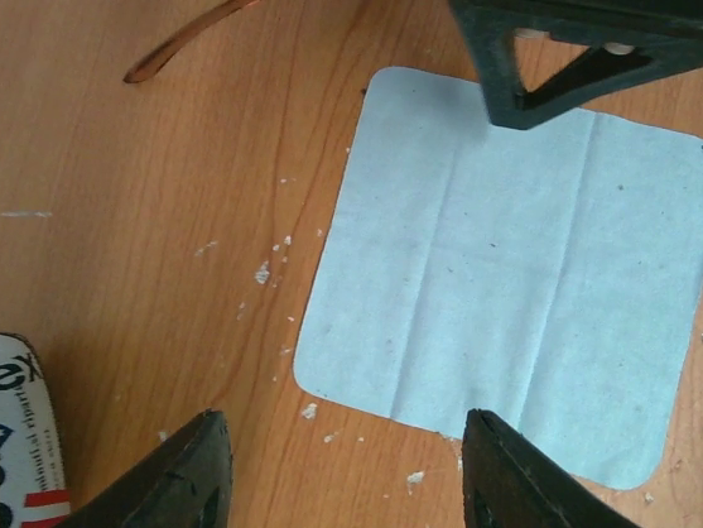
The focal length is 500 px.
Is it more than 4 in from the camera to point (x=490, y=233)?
Yes
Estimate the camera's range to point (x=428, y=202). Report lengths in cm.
Approximately 19.4 cm
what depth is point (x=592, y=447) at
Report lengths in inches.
Approximately 7.2 in
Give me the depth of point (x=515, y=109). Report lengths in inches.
Approximately 6.4 in
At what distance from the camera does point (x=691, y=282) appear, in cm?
Approximately 18.5 cm
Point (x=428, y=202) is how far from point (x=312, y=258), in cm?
Approximately 5.0 cm
